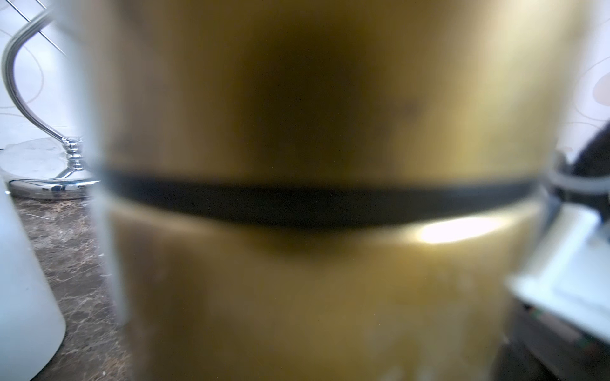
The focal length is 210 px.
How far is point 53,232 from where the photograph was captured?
225 mm

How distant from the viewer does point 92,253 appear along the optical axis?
0.715ft

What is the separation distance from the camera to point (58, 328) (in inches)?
6.02

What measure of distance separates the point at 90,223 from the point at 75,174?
3.25 inches

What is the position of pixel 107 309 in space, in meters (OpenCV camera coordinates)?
(-0.167, 0.095, 0.182)

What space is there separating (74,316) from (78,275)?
41mm

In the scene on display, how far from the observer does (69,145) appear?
29.0 centimetres

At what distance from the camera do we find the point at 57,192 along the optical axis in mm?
259

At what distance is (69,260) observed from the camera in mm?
206

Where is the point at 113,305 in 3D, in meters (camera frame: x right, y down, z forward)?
(-0.165, 0.094, 0.185)

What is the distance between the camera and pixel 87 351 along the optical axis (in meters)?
0.157

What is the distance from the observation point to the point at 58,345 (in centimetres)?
15.2

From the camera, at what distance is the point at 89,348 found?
158mm

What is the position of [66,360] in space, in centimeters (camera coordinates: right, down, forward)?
(-16.7, 11.3, 15.0)
